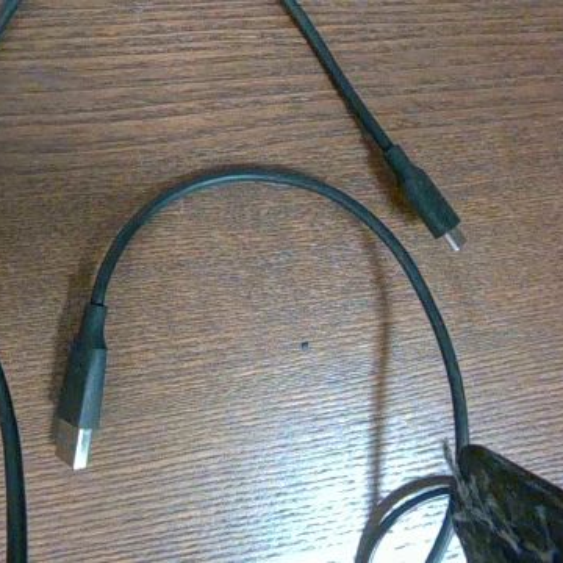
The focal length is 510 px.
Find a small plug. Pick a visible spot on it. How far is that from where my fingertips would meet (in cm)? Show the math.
Where the fingertips would meet: at (211, 466), depth ≈ 9.5 cm
Small plug: at (80, 404), depth ≈ 15.7 cm
Forward = object depth - fingertip depth = 15.7 - 9.5 = 6.2 cm
Right of the fingertips ≈ -4.1 cm
Down from the fingertips ≈ 0.4 cm
Total distance = √(forward² + right² + down²) = √(6.2² + (-4.1)² + 0.4²) = 7.4 cm
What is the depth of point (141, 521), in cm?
16.9
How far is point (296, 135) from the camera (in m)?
0.178
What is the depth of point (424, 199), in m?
0.175
